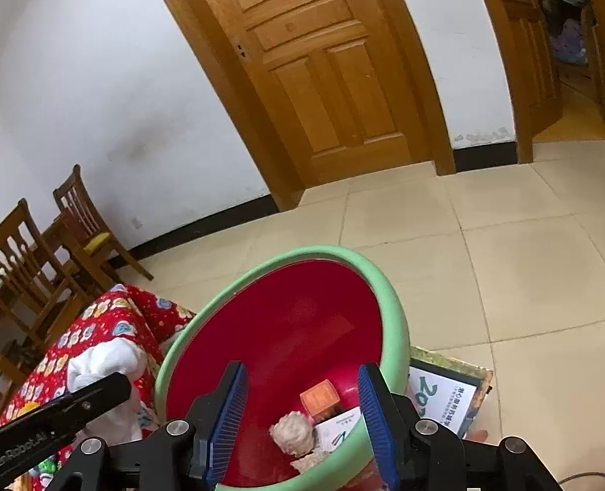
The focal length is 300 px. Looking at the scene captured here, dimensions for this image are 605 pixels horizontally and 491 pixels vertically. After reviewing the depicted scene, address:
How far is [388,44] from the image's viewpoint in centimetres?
123.0

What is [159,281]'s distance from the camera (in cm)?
177.9

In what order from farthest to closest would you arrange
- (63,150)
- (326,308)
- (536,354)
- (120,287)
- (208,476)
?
(63,150) → (536,354) → (120,287) → (326,308) → (208,476)

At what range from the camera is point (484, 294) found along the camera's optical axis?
77.7cm

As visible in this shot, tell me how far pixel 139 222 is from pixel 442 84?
208.6 cm

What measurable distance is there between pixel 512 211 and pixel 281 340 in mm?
1078

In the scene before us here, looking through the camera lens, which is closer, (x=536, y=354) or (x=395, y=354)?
(x=395, y=354)

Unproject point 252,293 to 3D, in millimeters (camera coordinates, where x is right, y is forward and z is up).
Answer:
(-57, 340, -54)

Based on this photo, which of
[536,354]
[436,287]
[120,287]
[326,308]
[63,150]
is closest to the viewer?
[326,308]

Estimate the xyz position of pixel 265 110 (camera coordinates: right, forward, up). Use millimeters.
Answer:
(-203, 1592, 764)

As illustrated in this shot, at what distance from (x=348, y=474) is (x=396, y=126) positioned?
1.628 metres

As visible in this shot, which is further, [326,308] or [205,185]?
[205,185]

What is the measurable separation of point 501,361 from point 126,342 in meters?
0.770

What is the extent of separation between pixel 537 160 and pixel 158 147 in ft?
6.830

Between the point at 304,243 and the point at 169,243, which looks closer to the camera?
the point at 304,243

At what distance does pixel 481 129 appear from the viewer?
119.2 centimetres

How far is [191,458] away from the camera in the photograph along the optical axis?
0.061 meters

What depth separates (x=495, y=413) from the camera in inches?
19.78

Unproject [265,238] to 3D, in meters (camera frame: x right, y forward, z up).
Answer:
(-0.191, 1.585, 0.036)

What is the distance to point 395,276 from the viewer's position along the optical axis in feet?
3.251

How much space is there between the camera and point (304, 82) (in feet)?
4.769

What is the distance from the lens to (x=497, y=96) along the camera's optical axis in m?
1.066

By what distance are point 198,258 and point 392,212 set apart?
3.744 ft
